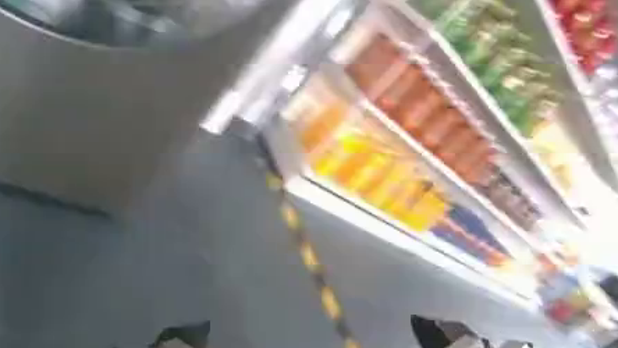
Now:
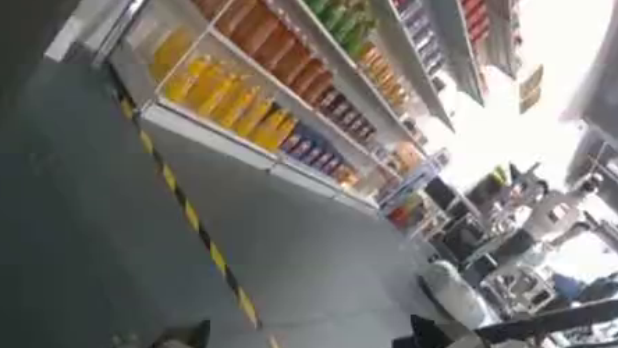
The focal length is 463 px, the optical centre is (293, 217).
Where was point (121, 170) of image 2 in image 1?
[261, 247]
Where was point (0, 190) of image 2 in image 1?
[138, 266]
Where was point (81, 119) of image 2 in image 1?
[228, 191]
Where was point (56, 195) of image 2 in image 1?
[192, 274]
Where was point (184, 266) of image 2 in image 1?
out of view
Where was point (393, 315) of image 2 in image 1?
out of view
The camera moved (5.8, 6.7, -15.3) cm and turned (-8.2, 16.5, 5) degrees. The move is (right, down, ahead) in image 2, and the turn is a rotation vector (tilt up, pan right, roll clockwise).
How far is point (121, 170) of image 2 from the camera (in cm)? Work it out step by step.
Same point in image 1: (261, 247)
Lens distortion: small
With the camera's turn undone = (261, 247) rotated by (8.2, -16.5, -5) degrees = (120, 189)
Parallax in y = 189 - 170 = 19 px
Pixels from centre = 189 - 217 = -28 px
Depth = (focal length * move down - pixels from centre * move ahead) / parallax = (463 * 6.7 - (-28) * (-15.3)) / 19 = (3102.1 - 428.4) / 19 = 2673.7 / 19 = 140.7 cm
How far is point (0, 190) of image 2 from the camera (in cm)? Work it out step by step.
Same point in image 1: (138, 266)
Lens distortion: small
With the camera's turn undone = (138, 266) rotated by (8.2, -16.5, -5) degrees = (-26, 223)
Parallax in y = 223 - 190 = 33 px
Pixels from centre = 223 - 217 = 6 px
Depth = (focal length * move down - pixels from centre * move ahead) / parallax = (463 * 6.7 - 6 * (-15.3)) / 33 = (3102.1 - (-91.8)) / 33 = 3193.9 / 33 = 96.8 cm
